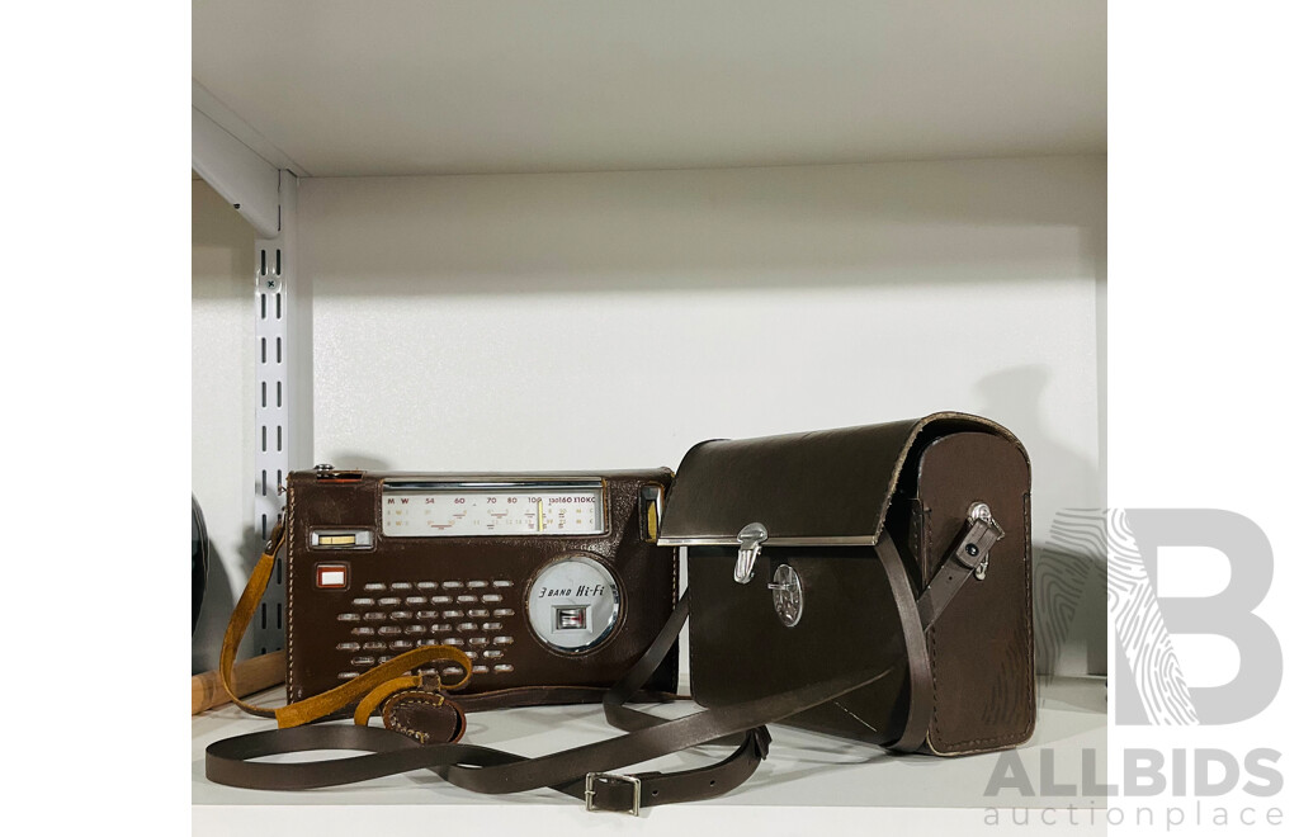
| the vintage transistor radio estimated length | 23.0cm |
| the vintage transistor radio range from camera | 87.1cm |
